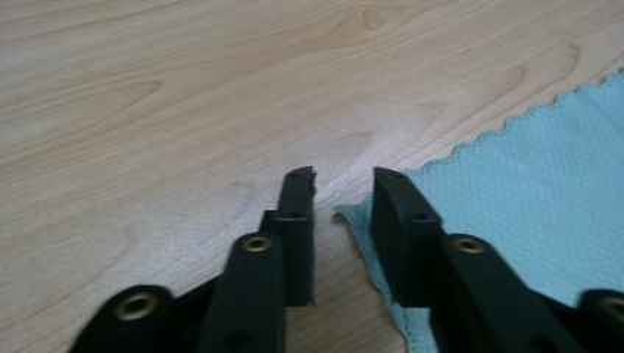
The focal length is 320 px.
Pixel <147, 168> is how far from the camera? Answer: 12.0 cm
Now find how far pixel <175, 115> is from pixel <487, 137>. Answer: 12.8 cm
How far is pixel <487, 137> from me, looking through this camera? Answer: 12.9 cm
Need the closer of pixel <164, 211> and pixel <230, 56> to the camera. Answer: pixel <164, 211>
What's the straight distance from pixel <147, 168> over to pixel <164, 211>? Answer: 1.9 cm
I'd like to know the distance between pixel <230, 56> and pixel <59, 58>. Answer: 7.7 cm
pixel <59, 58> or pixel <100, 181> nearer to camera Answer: pixel <100, 181>
